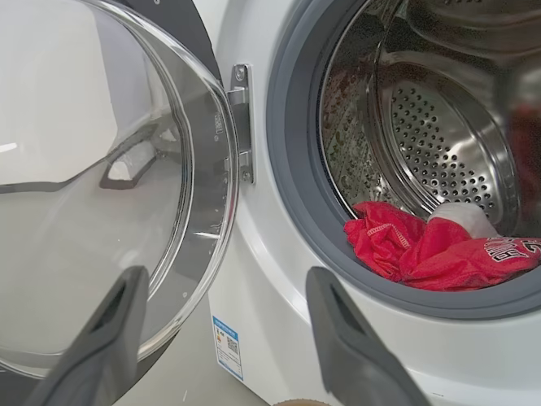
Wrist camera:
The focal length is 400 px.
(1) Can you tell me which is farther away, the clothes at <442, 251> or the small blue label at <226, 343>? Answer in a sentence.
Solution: The farther one is the small blue label.
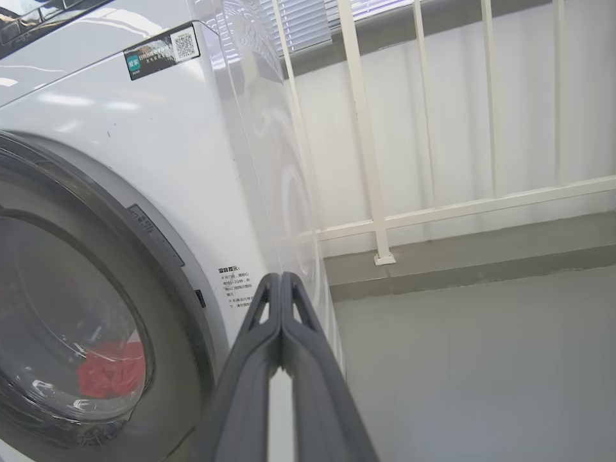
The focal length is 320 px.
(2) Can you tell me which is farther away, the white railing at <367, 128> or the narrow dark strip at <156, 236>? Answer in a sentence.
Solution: The farther one is the white railing.
